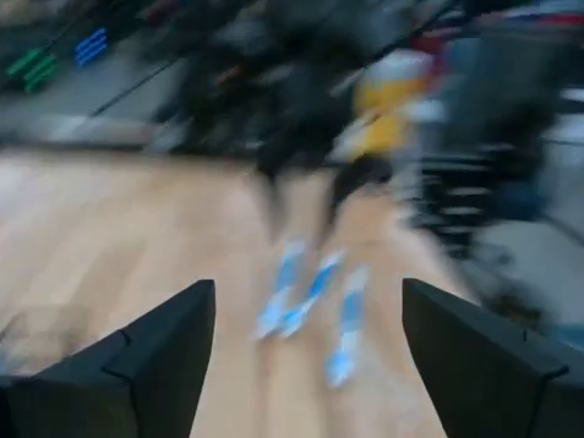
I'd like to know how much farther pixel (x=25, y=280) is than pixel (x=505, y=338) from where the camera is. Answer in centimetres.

Looks like 33 cm.

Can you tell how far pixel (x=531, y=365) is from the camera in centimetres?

It's roughly 6 cm from the lens.

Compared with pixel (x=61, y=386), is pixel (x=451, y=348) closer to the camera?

no

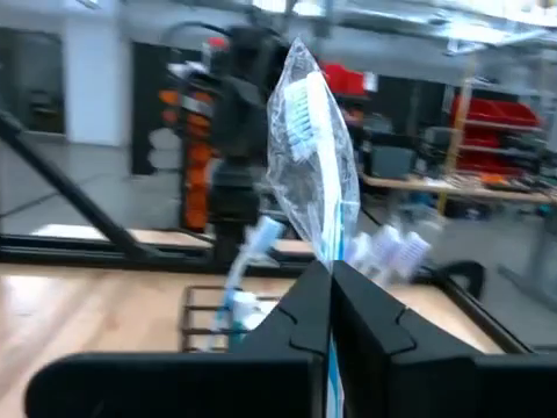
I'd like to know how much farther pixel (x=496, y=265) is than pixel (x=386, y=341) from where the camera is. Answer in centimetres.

Looks like 304 cm.

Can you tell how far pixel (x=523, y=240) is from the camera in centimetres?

It's roughly 383 cm from the lens.

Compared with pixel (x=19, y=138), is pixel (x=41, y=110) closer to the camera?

no

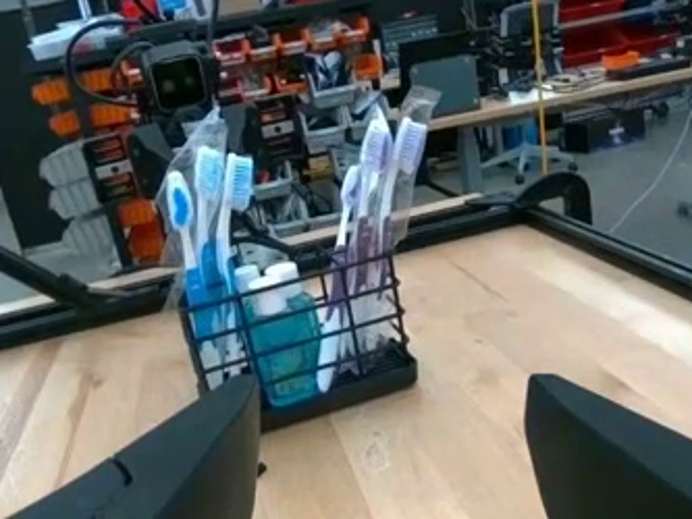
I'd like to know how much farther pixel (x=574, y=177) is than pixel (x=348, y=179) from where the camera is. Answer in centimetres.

Looks like 30 cm.

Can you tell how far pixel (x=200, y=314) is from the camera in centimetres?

It's roughly 44 cm from the lens.

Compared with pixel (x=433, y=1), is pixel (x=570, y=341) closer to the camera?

yes

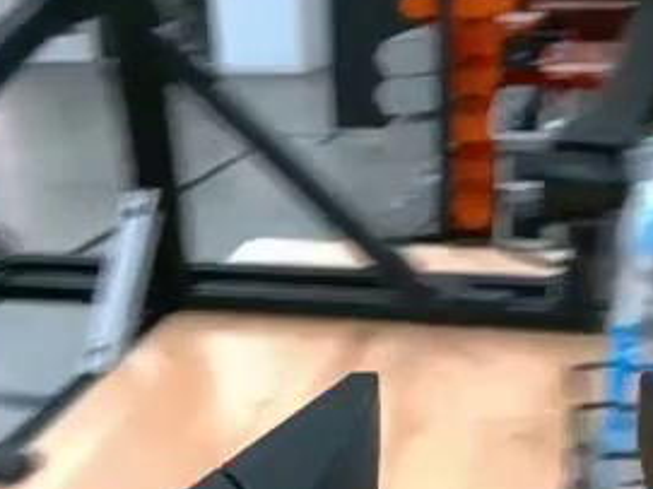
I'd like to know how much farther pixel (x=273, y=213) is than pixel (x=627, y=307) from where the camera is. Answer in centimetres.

Looks like 322 cm.

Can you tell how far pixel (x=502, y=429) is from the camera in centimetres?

It's roughly 49 cm from the lens.

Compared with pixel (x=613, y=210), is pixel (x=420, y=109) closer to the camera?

no

